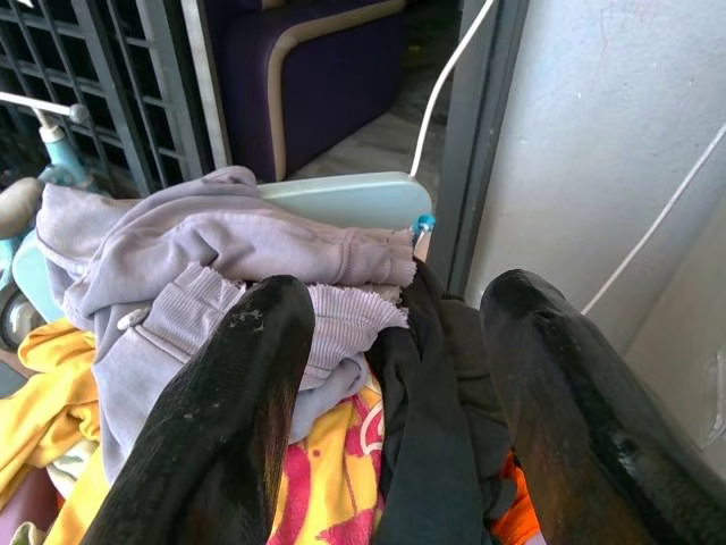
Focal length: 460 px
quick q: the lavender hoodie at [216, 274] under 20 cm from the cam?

no

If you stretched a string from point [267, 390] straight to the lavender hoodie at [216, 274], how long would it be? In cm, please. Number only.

19.2

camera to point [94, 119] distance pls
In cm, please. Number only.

110.6

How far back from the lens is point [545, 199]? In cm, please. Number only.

75.8

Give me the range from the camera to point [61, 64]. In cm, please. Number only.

105.3

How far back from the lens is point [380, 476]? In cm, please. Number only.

22.8

